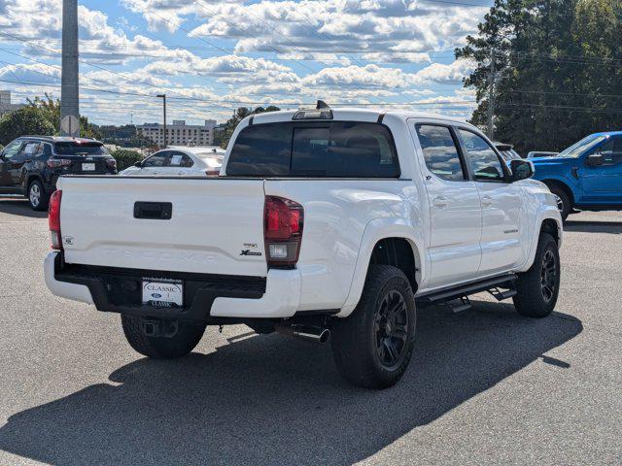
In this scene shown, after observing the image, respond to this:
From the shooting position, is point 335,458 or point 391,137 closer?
point 335,458

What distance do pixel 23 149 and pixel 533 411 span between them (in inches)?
724

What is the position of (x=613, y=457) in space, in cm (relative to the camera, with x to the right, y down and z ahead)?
(161, 120, 452)

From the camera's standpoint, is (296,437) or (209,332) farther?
(209,332)

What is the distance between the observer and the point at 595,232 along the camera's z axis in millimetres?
17547

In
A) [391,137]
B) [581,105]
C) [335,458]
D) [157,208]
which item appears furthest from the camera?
[581,105]

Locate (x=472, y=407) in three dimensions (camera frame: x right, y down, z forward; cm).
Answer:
(103, 111, 539)

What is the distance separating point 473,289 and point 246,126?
2386mm

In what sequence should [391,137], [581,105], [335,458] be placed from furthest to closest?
1. [581,105]
2. [391,137]
3. [335,458]

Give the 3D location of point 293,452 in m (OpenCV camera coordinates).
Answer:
(-0.10, 1.18, 4.53)

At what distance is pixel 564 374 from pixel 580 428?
4.20 feet

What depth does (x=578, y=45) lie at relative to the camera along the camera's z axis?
6394cm

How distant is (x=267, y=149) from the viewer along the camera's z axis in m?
7.02

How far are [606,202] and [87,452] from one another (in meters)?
15.9

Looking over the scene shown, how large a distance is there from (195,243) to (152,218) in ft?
1.19

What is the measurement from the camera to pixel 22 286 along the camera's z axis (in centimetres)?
975

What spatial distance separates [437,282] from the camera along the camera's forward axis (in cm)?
671

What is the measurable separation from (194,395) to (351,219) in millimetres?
1571

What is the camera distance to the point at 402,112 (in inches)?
265

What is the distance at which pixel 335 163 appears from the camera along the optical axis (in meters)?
6.66

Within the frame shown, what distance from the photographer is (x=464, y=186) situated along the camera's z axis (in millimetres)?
7047

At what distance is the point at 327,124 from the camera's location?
674 cm
